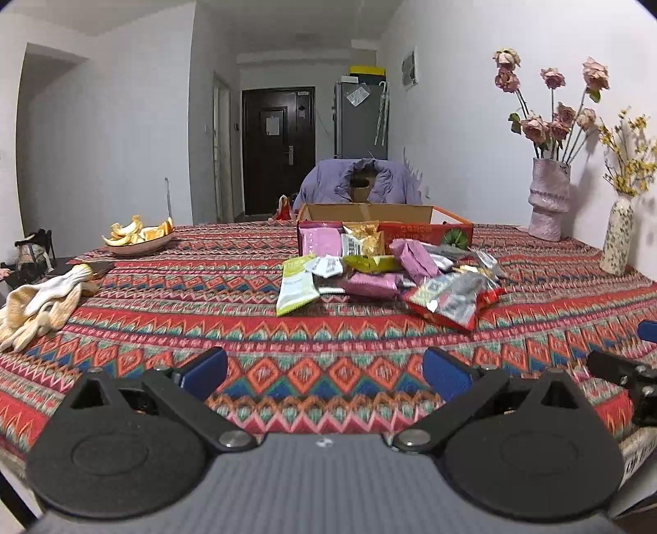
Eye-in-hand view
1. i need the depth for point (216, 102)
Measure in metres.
3.28 metres
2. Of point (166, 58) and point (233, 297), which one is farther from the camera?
Point (166, 58)
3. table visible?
Yes
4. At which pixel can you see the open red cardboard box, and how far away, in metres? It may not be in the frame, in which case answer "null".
(410, 226), 0.52 metres
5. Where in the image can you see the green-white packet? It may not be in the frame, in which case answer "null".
(296, 287)
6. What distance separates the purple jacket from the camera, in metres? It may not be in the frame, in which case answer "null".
1.44 metres
